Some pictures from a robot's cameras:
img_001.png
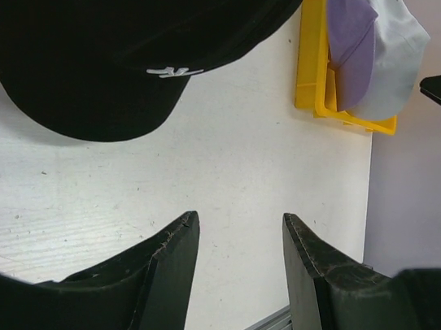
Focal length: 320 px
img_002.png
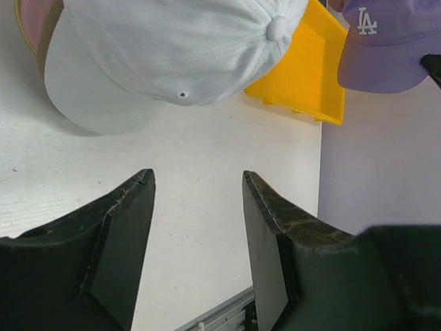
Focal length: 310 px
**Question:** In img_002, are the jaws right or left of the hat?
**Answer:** right

